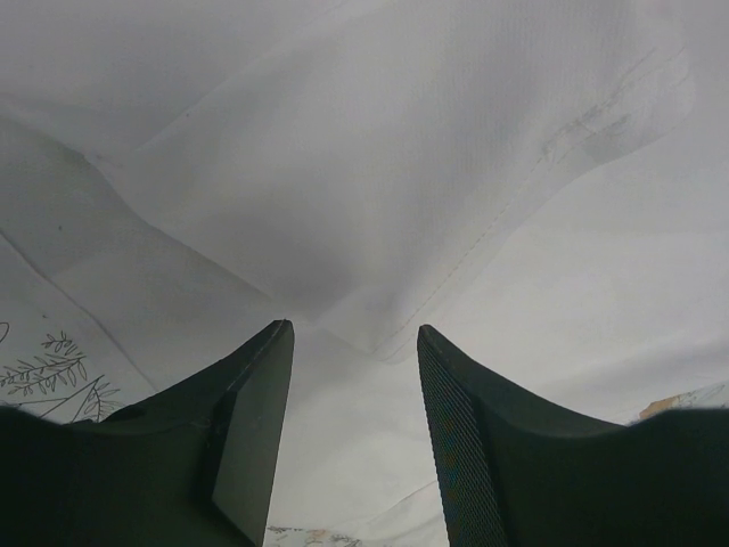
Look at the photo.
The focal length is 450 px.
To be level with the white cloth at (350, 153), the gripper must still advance 4.5cm.
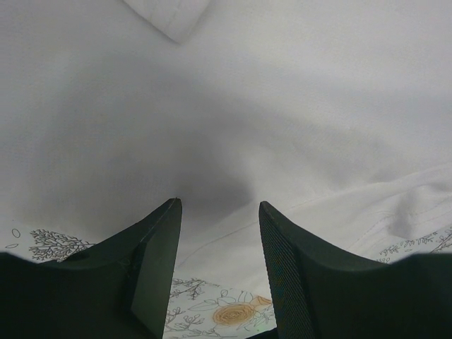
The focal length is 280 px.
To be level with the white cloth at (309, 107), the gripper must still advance 2.9cm.
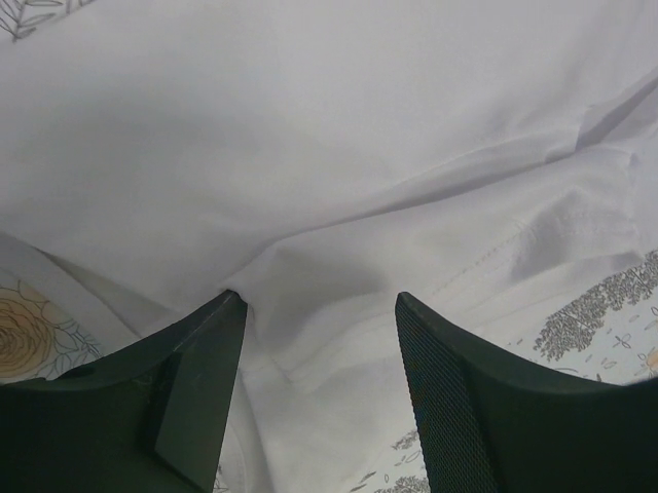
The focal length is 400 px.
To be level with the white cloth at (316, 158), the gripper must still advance 4.6cm.
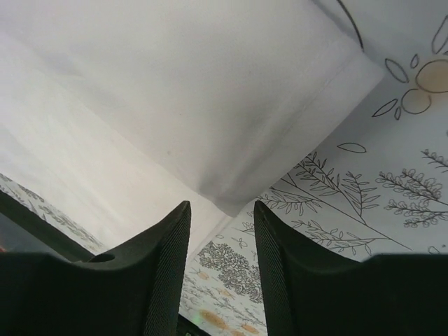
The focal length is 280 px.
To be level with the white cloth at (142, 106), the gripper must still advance 5.2cm.
